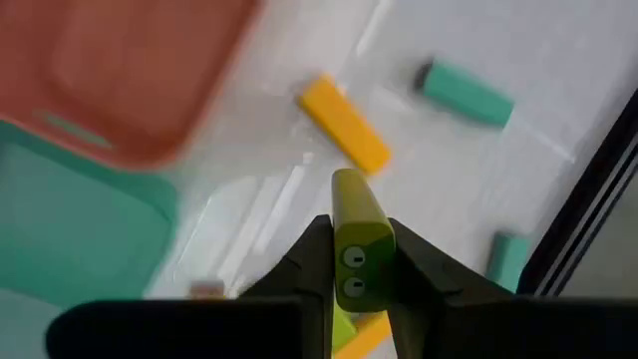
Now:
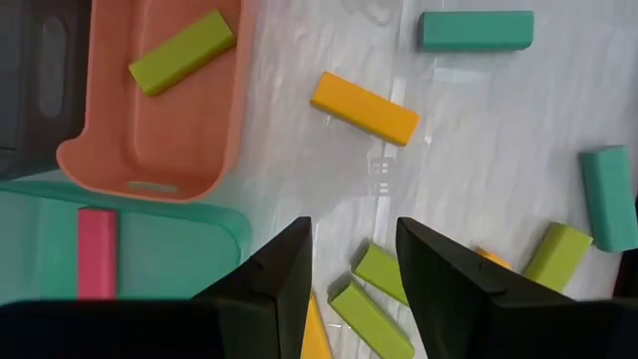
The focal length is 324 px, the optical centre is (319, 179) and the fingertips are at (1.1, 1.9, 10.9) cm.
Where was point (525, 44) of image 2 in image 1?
[500, 126]
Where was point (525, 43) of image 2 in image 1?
[501, 122]
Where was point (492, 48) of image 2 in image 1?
[475, 115]
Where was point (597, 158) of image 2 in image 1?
[507, 241]
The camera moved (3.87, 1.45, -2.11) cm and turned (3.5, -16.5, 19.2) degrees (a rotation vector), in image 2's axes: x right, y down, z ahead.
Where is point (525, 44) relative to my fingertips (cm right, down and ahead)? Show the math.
In image 1: (500, 126)
Lens distortion: small
Without the rotation = (500, 126) rotated by (-3.5, 16.5, -19.2) degrees = (610, 50)
Shift in x = 610 - 525 = 85 px
Pixels from centre = 610 - 319 = 291 px
Depth = (focal length * move right - pixels from centre * move ahead) / shift = (324 * 3.87 - 291 * (-2.11)) / 85 = (1253.88 - (-614.01)) / 85 = 1867.89 / 85 = 22.0 cm
Right of the camera ~ 14.3 cm
Down from the camera ~ -9.3 cm
From the fingertips = (right, down, depth) - fingertips = (14.3, -9.3, 22.0) - (1.1, 1.9, 10.9) = (13.2, -11.2, 11.1) cm
If I closed now, would that point be between the fingertips? no
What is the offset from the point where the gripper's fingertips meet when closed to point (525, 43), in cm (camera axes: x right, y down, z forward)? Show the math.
In image 1: (501, 122)
Lens distortion: small
Without the rotation = (501, 122) rotated by (-3.5, 16.5, -19.2) degrees = (610, 45)
Shift in x = 610 - 525 = 85 px
Pixels from centre = 610 - 319 = 291 px
Depth = (focal length * move right - pixels from centre * move ahead) / shift = (324 * 3.87 - 291 * (-2.11)) / 85 = (1253.88 - (-614.01)) / 85 = 1867.89 / 85 = 22.0 cm
Right of the camera ~ 14.3 cm
Down from the camera ~ -9.3 cm
From the fingertips = (right, down, depth) - fingertips = (14.3, -9.3, 22.0) - (1.1, 1.9, 10.9) = (13.2, -11.2, 11.1) cm
If I closed now, would that point be between the fingertips? no
